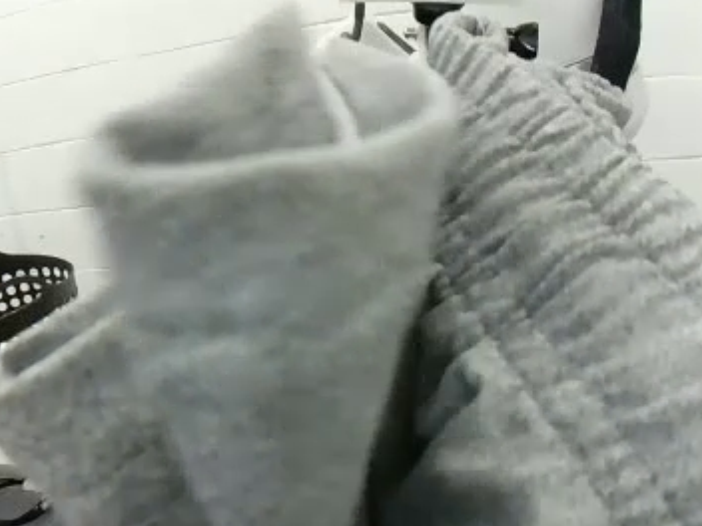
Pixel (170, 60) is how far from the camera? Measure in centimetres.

171

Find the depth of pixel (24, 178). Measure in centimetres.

186

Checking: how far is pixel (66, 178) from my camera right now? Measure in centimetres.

185

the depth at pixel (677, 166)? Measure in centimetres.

160

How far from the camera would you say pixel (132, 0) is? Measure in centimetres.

166

